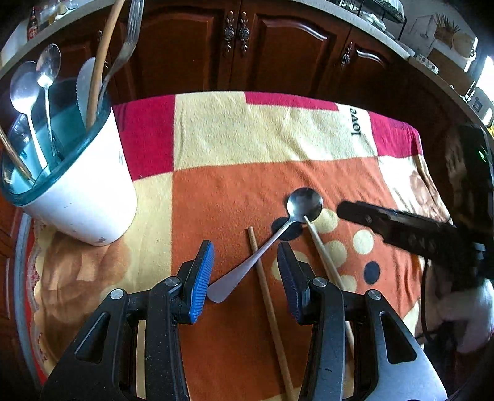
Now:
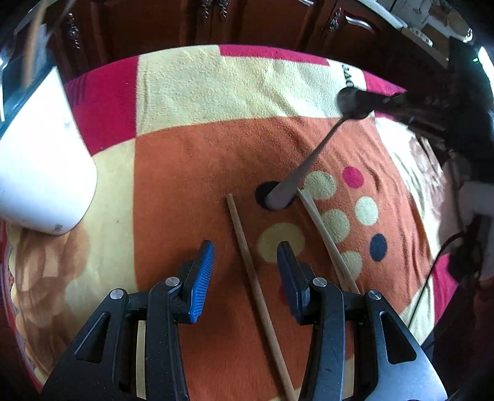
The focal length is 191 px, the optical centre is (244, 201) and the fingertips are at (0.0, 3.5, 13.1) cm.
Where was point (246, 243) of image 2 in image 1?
[262, 265]
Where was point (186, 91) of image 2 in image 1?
[217, 134]
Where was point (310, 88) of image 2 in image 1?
[320, 133]
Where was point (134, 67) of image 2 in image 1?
[171, 106]
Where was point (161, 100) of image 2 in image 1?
[195, 140]
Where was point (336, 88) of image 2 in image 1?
[344, 132]
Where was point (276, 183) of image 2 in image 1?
[289, 218]
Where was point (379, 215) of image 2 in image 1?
[374, 246]
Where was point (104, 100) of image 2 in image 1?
[144, 133]
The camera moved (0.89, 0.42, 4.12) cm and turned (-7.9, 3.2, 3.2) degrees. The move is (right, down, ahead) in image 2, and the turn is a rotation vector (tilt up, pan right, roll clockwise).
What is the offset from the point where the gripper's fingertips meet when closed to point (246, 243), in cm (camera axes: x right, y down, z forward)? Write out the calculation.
Same point in image 1: (262, 265)
Lens distortion: small
Corrected for the turn = (262, 265) rotated by (7.9, -3.2, -3.2) degrees = (254, 236)
Parallax in x = 254 - 246 = 8 px, too small to triangulate
Depth ~ 14.0 cm
Right of the camera = (x - centre x) * depth / focal length = (246 - 244) * 14.0 / 191 = 0.1 cm
Down from the camera = (y - centre y) * depth / focal length = (243 - 201) * 14.0 / 191 = 3.1 cm
From the fingertips = (right, down, depth) - fingertips = (0.1, 3.1, 14.0) - (0.0, 3.5, 13.1) = (0.1, -0.4, 0.9) cm
Between the fingers? maybe
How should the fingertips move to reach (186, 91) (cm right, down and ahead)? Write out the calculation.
Same point in image 1: (217, 134)
Lens distortion: too large to triangulate
Depth ~ 16.7 cm
Right of the camera ~ -6.0 cm
Down from the camera ~ -11.4 cm
From the fingertips = (right, down, depth) - fingertips = (-6.0, -11.4, 16.7) - (0.0, 3.5, 13.1) = (-6.0, -14.9, 3.6) cm
Between the fingers? no
